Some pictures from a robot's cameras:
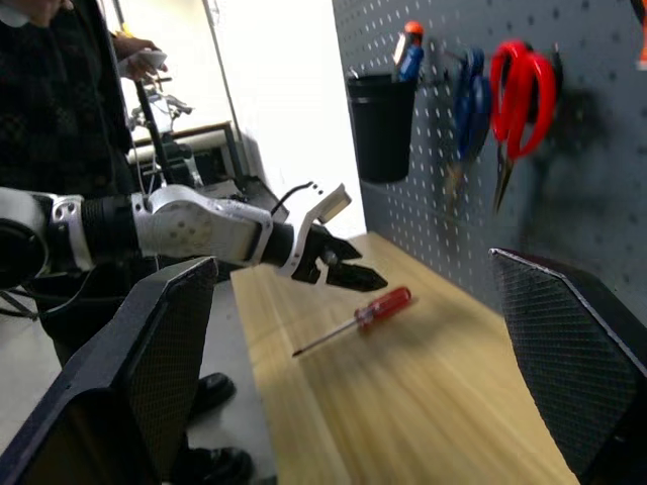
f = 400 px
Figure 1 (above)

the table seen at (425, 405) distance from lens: 37.7 centimeters.
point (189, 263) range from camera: 9.3 centimeters.
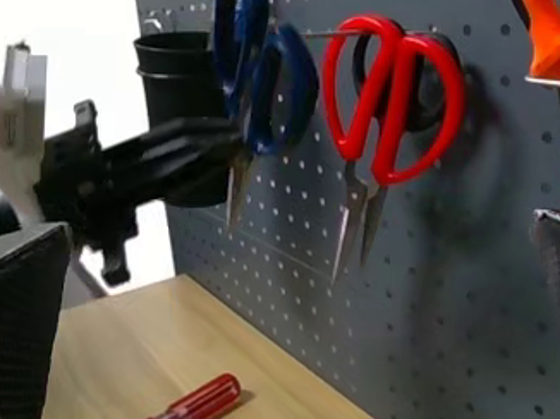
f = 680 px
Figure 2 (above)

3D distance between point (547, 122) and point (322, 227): 22.7 centimeters.
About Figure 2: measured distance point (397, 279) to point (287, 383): 18.6 centimeters.
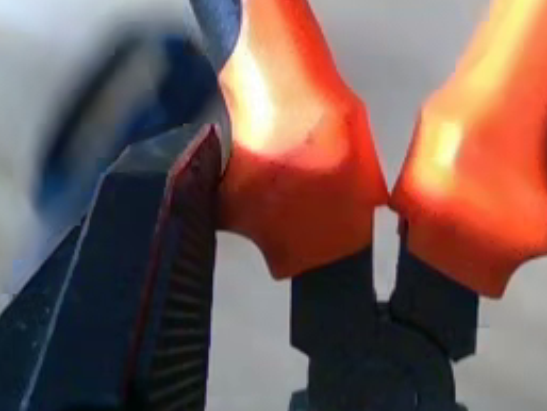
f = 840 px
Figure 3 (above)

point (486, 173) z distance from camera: 8.9 centimeters.
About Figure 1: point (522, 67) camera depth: 29.4 centimeters.
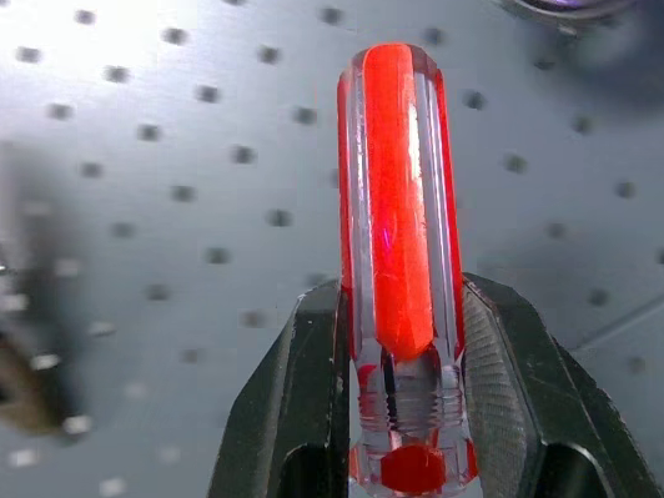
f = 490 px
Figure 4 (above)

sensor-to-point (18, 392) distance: 15.3 centimeters.
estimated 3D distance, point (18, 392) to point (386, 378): 12.6 centimeters.
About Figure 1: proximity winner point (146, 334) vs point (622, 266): Point (146, 334).
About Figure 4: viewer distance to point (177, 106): 16.0 centimeters.
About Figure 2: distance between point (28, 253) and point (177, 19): 58.9 centimeters.
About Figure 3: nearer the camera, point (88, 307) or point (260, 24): Point (88, 307).
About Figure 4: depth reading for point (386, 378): 8.7 centimeters.
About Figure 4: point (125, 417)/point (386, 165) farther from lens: Point (125, 417).
